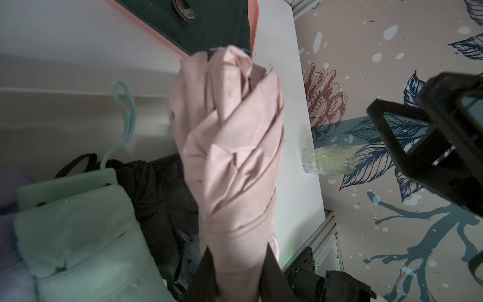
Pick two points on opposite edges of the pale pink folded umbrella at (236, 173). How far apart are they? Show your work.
Actual span ≈ 3.9 cm
Edges: (184, 175), (277, 173)
Span in pixels = sqrt((277 - 184)^2 + (175 - 173)^2) = 93 px
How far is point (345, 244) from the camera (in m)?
0.62
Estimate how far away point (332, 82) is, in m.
0.60
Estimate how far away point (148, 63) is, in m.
0.24
